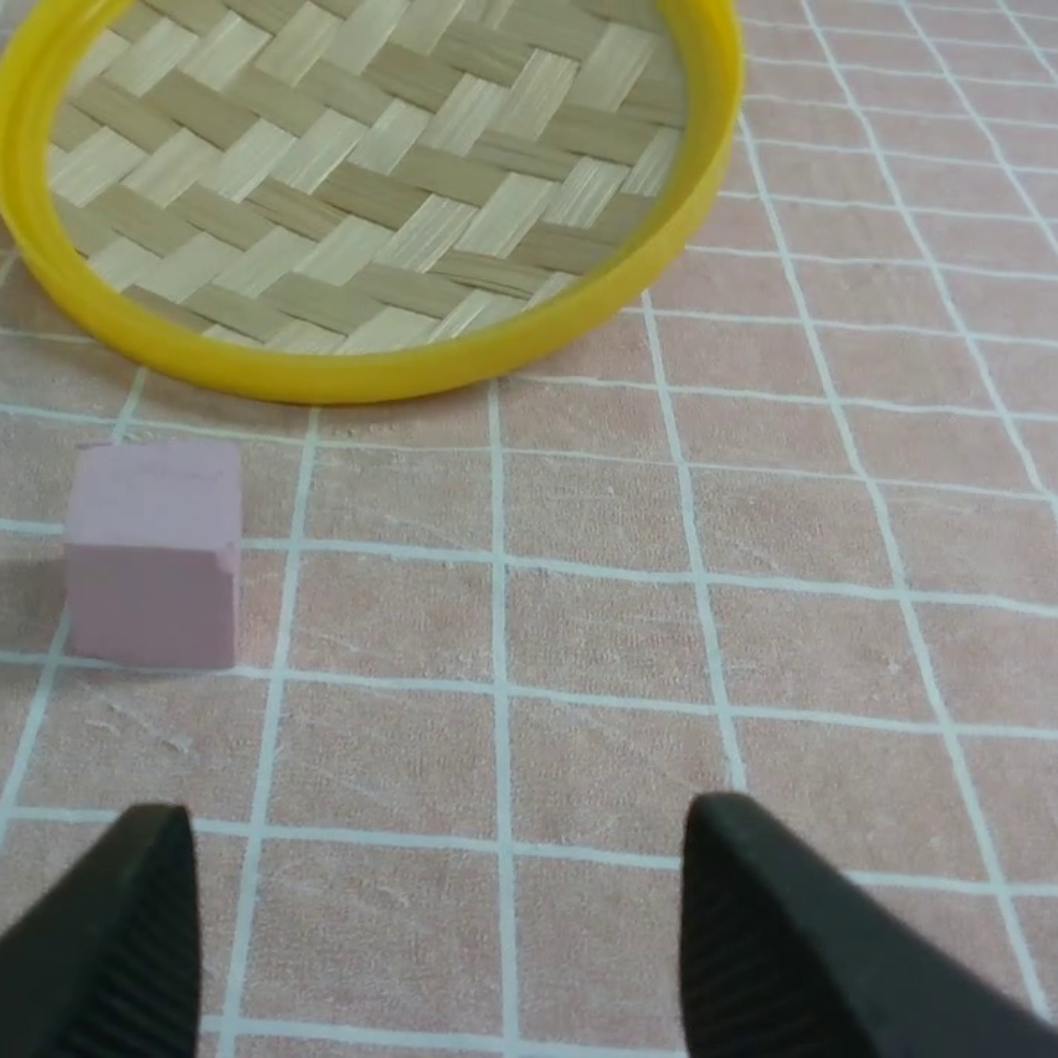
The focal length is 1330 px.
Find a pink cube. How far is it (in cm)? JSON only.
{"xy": [156, 494], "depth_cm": 27.4}
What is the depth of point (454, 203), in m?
0.385
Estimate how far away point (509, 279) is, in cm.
35.6
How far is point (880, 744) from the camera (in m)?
0.282
